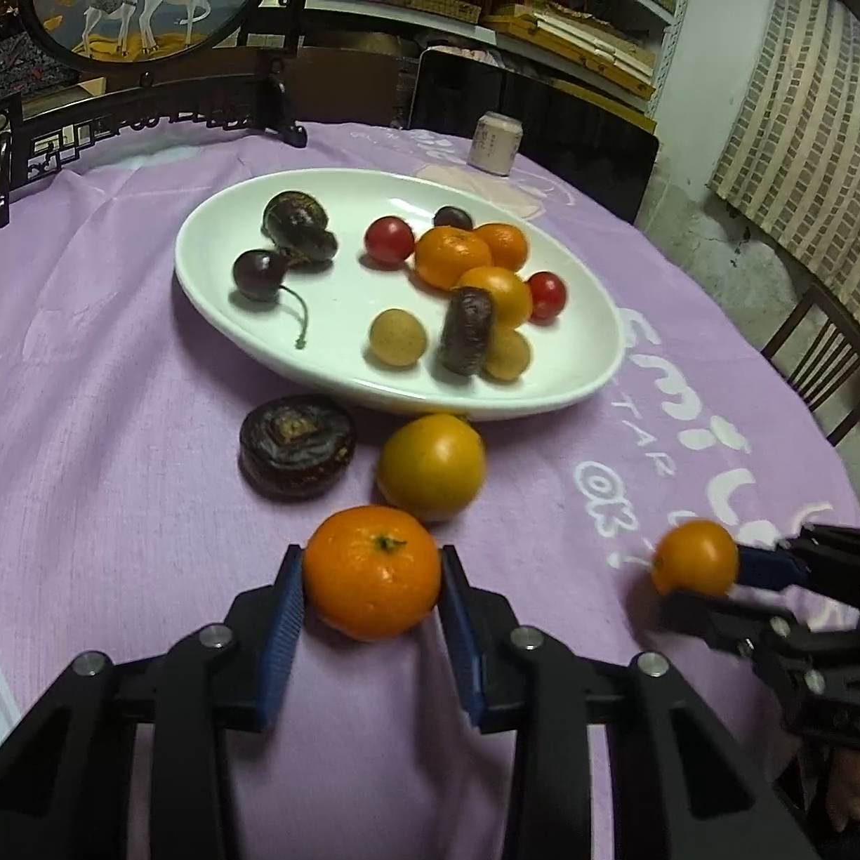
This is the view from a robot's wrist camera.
What's the actual width across the small orange fruit seen at [371, 562], in cm?
3.5 centimeters
